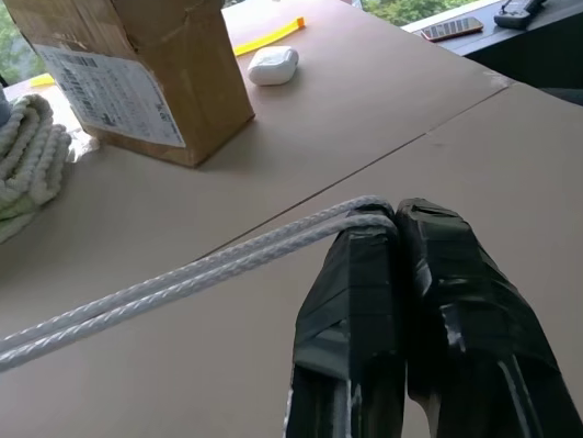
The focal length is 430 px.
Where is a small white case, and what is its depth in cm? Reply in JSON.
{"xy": [271, 66], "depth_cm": 42.2}
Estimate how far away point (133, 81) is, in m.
0.31
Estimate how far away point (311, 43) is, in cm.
50.1
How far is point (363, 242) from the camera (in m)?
0.07
